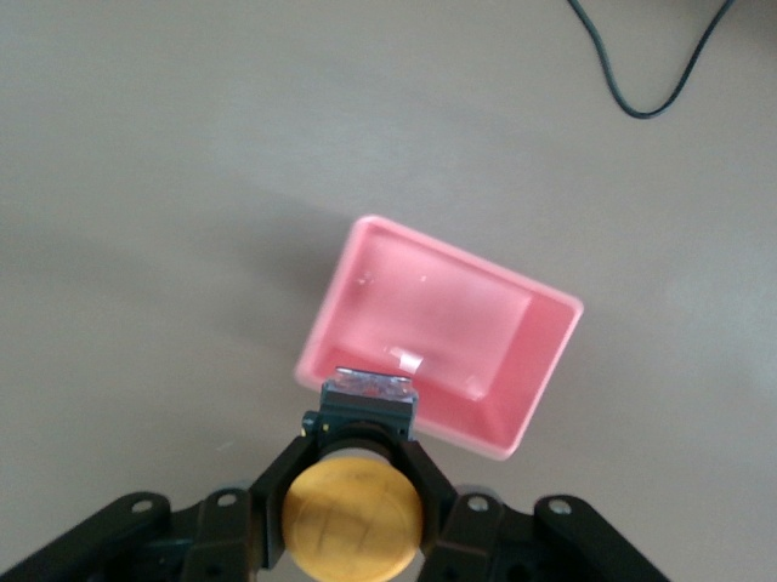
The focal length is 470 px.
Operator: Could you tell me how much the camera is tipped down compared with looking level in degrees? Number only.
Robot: 81
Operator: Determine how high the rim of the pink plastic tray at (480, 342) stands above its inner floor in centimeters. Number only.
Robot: 7
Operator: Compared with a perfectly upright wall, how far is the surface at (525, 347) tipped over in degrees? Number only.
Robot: 4
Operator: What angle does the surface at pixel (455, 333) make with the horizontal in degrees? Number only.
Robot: 0
